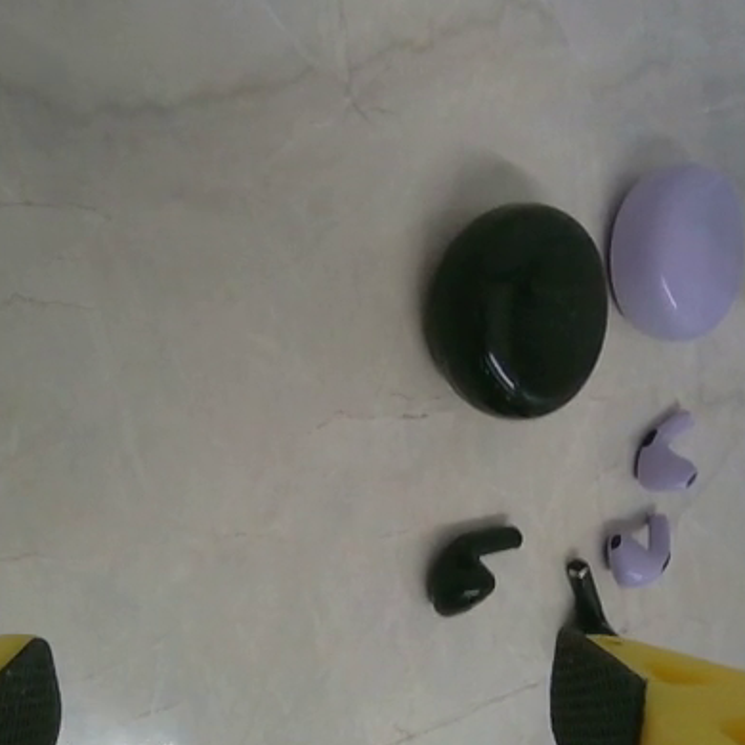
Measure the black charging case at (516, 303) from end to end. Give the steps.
True size ≈ 4.6 cm
Edges: (516, 205), (516, 417)
Apparent size = 417 − 205 = 212 px
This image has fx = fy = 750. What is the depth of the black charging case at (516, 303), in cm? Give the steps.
Distance = focal length × true size ÷ apparent size = 750 × 4.6 ÷ 212 = 16.3 cm
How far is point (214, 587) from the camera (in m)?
0.145
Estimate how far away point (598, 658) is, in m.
0.080
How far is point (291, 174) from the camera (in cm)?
14.5
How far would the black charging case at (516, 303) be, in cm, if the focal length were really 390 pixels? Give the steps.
Distance = focal length × true size ÷ apparent size = 390 × 4.6 ÷ 212 = 8.5 cm
